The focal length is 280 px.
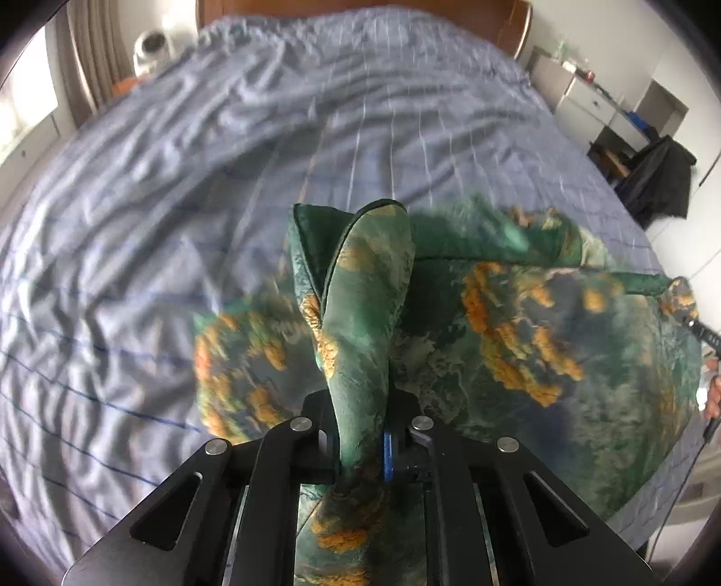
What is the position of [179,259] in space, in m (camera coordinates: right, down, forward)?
(-0.161, -0.035, 0.212)

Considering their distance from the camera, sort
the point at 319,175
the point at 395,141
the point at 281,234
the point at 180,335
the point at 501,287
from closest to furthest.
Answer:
1. the point at 180,335
2. the point at 501,287
3. the point at 281,234
4. the point at 319,175
5. the point at 395,141

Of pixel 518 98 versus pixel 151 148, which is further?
pixel 518 98

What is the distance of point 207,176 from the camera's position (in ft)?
0.798

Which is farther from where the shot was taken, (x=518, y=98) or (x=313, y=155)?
(x=518, y=98)

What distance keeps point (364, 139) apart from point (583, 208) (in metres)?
0.421

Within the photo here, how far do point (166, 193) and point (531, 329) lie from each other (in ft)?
1.246

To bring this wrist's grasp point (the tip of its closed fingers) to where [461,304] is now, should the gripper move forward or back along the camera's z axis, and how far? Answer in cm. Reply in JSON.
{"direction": "forward", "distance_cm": 7.4}

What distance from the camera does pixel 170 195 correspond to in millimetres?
229

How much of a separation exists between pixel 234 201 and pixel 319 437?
0.255 m

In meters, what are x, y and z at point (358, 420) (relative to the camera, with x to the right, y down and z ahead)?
(0.000, 0.037, 0.080)

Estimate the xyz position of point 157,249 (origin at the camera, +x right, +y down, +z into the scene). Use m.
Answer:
(-0.192, -0.047, 0.213)

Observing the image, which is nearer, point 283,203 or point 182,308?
point 182,308

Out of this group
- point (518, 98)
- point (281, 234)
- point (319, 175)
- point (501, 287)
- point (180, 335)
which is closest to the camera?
point (180, 335)

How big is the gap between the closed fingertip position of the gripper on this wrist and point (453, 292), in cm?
11.3

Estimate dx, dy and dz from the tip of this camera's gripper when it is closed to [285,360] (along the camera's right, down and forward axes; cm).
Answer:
(-4.6, 0.5, 4.2)

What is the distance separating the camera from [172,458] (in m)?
0.141

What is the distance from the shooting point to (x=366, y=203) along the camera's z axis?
0.281 metres

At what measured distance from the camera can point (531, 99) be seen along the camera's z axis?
28.80 inches

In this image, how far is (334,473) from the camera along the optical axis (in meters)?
0.067

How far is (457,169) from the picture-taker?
0.349m

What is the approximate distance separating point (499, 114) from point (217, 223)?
70.4 centimetres

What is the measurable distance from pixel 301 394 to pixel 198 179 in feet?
0.786

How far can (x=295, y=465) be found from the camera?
0.212 feet

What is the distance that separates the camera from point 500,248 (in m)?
0.229

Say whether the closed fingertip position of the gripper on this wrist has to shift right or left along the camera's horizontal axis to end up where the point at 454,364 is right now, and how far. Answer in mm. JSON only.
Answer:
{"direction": "right", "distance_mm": 69}

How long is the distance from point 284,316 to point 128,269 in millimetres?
174
